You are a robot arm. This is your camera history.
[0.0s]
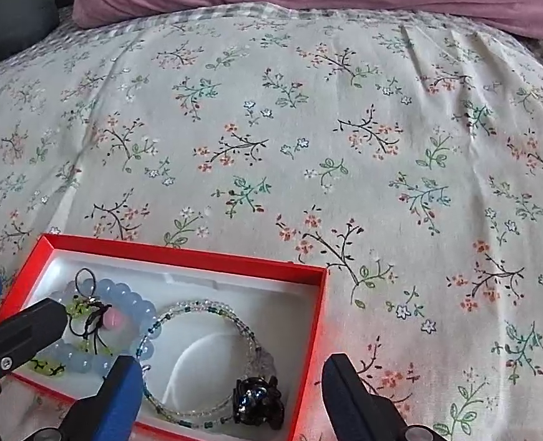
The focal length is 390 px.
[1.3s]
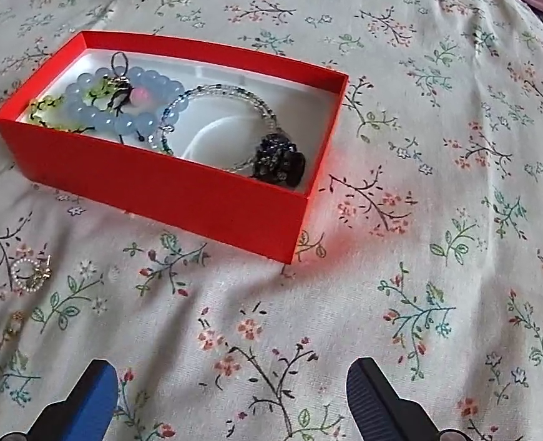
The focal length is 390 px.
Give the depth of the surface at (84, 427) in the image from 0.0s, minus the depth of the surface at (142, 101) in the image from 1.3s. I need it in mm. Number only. -128
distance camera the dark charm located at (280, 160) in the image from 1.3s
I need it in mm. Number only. 170
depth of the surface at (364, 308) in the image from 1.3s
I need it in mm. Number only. 178
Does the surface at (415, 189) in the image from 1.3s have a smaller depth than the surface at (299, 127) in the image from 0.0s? yes
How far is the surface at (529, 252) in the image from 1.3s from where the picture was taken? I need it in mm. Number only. 207
